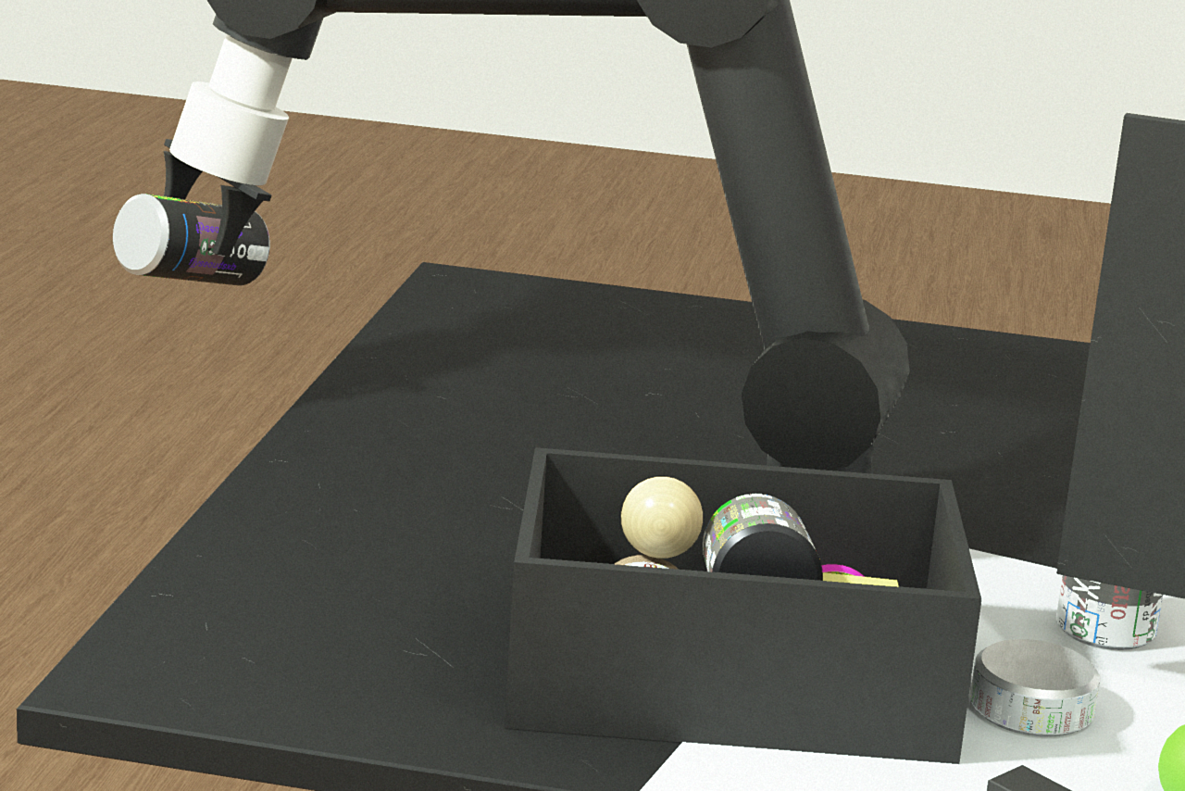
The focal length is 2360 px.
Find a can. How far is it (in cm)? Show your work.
Position in the image: (1034, 687)
Endpoints: (972, 678), (1096, 697)
Apparent size = sqrt((1096 - 972)**2 + (697 - 678)**2) = 125 px
Real size ~ 8.4 cm
Distance from the camera = focal length * real size / apparent size = 2360 * 8.4 / 125 = 158.6 cm
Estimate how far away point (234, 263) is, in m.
1.963
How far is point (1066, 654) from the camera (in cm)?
163.3
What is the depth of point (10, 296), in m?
4.755
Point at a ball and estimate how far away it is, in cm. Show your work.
Position in the image: (662, 517)
Endpoints: (621, 517), (702, 517)
Apparent size = 702 - 621 = 81 px
Real size ~ 5.5 cm
Distance from the camera = focal length * real size / apparent size = 2360 * 5.5 / 81 = 160.2 cm
